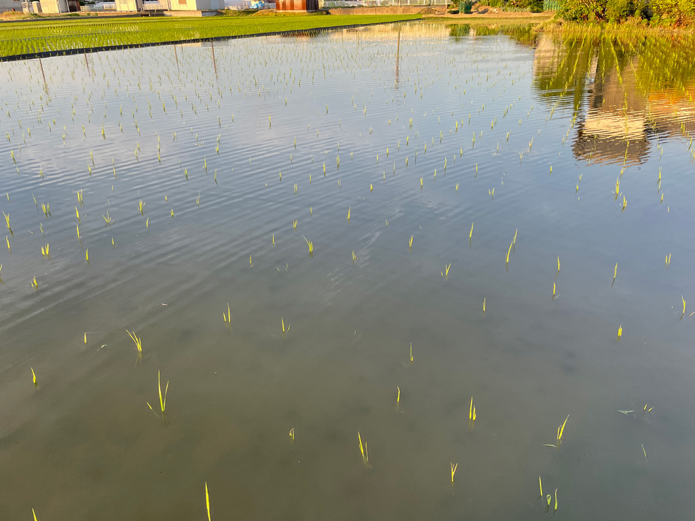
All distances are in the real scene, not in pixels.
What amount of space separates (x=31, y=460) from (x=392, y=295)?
3232 mm

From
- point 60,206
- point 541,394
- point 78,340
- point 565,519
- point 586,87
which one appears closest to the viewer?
point 565,519

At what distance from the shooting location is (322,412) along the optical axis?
340 cm

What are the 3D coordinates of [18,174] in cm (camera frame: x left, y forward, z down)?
(592, 827, -156)

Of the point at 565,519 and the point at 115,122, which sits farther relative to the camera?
the point at 115,122

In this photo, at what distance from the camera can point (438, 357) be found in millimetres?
3920

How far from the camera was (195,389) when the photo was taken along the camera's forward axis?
3.64m

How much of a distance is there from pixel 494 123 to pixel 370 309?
8324mm

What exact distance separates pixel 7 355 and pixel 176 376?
1554 millimetres

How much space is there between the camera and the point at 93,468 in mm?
3008

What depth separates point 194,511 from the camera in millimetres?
2756

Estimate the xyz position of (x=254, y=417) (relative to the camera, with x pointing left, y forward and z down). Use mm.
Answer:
(684, 3369, 1151)

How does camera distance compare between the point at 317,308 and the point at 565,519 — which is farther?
the point at 317,308

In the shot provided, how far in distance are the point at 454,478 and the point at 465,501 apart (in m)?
0.16

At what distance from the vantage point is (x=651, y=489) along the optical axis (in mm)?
2797

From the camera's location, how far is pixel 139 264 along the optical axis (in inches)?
211

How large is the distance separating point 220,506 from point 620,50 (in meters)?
28.4

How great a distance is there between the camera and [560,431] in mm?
3168

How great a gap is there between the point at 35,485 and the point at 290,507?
164cm

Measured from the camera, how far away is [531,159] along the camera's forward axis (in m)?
8.67

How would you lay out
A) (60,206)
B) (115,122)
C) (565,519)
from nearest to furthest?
(565,519) → (60,206) → (115,122)

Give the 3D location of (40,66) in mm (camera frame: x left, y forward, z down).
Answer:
(13522, 20250, -8532)

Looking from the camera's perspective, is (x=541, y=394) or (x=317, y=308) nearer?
(x=541, y=394)
